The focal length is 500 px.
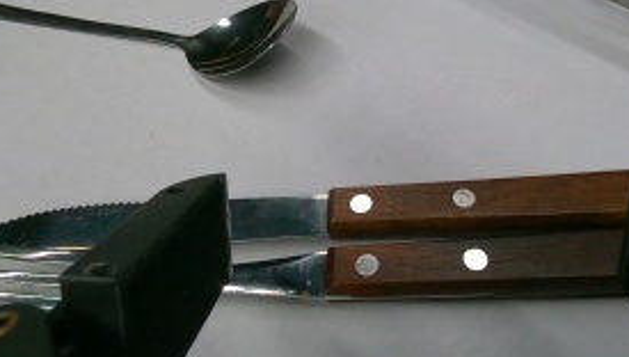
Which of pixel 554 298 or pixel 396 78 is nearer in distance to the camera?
pixel 554 298

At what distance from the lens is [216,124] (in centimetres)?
16.9

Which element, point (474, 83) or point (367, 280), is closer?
point (367, 280)

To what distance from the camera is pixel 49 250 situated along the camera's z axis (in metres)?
0.15

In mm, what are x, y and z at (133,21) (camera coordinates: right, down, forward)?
(-73, -64, 210)

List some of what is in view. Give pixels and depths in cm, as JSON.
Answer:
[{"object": "wood-handled knife", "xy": [371, 207], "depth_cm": 13.2}]

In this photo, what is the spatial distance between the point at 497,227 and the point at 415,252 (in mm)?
23

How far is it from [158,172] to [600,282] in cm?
12.9

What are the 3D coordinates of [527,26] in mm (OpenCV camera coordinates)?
(79, -57, 175)

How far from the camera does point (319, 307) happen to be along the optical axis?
12.7cm

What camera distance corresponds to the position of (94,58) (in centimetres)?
20.0

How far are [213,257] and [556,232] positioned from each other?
0.284 ft

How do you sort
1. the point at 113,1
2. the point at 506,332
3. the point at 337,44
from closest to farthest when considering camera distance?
the point at 506,332 → the point at 337,44 → the point at 113,1

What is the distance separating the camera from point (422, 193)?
0.13m

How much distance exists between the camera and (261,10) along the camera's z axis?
0.597 ft

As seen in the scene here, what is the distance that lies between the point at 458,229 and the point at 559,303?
0.03m

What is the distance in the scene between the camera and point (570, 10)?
0.18m

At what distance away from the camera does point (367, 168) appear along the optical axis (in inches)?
5.90
